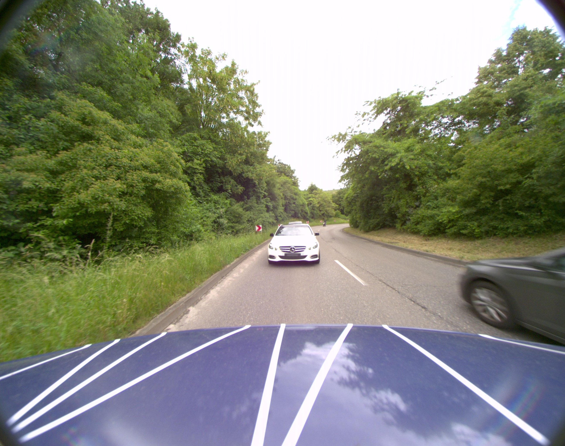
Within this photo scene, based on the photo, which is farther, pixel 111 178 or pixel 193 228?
pixel 193 228

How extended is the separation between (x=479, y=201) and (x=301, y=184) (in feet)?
150

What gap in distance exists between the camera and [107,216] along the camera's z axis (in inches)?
176

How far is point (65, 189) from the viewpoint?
13.3 feet

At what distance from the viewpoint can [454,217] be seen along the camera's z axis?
29.5ft

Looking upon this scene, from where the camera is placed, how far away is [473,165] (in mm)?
7527

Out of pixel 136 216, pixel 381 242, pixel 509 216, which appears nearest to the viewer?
pixel 136 216

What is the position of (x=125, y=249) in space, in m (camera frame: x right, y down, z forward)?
(-4.29, 0.65, 5.41)

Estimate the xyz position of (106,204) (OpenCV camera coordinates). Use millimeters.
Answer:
(-3924, -466, 4382)

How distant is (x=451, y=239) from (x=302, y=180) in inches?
2236

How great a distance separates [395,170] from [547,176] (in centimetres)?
747

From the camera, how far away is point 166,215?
6.78 metres

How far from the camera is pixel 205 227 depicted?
11194 mm

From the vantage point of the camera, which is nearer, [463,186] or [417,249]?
[463,186]

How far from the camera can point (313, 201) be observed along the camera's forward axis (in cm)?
5353

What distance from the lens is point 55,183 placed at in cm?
422

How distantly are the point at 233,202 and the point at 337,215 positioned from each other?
5896 cm

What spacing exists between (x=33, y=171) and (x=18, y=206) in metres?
0.72

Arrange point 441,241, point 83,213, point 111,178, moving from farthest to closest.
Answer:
point 441,241, point 111,178, point 83,213

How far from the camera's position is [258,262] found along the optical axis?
327 inches

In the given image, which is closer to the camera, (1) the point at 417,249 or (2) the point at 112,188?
(2) the point at 112,188

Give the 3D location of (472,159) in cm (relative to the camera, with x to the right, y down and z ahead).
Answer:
(687, -238, 723)

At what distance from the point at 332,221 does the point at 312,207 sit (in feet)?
43.0
